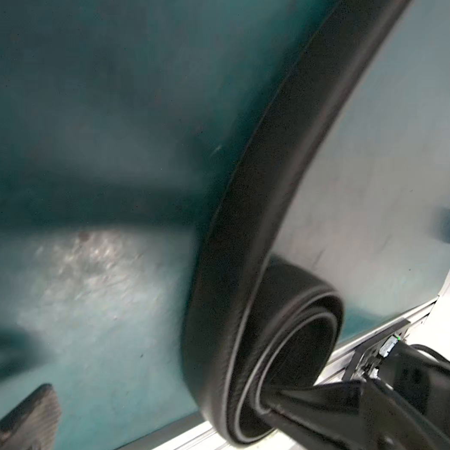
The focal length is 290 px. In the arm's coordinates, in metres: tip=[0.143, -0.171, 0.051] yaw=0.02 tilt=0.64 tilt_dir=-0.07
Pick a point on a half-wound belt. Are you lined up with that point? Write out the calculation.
Half-wound belt: at (218, 348)
Going straight down, the gripper lands at: (141, 327)
Offset right in the image: about 0.025 m
Offset up in the image: about -0.009 m
Image right, in the arm's axes = (cos(yaw), sin(yaw)) = (cos(0.02), sin(0.02)) = (1.000, 0.020)
Image up, in the arm's axes = (-sin(yaw), cos(yaw)) = (-0.020, 1.000)
Move = offset right * image right + offset up * image up = 0.025 * (1.000, 0.020) + (-0.009) * (-0.020, 1.000) = (0.025, -0.008) m
Target = tip + move = (0.143, -0.171) + (0.025, -0.008) = (0.168, -0.179) m
Length of the move = sqrt(0.025^2 + (-0.008)^2) = 0.026 m
Lined up (within 0.02 m)? 0.026 >= 0.02, so no
